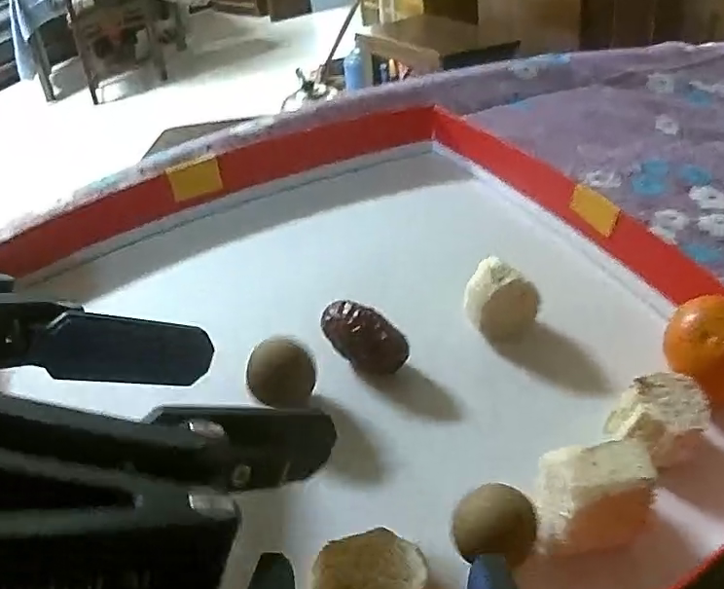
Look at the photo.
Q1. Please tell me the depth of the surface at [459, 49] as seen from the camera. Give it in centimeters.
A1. approximately 134.4 cm

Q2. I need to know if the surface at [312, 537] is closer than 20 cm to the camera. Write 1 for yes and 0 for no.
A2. 1

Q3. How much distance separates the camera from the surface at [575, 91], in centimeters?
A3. approximately 40.4 cm

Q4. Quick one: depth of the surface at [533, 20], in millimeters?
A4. approximately 1502 mm

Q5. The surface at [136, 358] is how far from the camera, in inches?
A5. approximately 6.4 in

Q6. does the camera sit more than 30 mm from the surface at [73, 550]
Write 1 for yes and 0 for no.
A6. 1

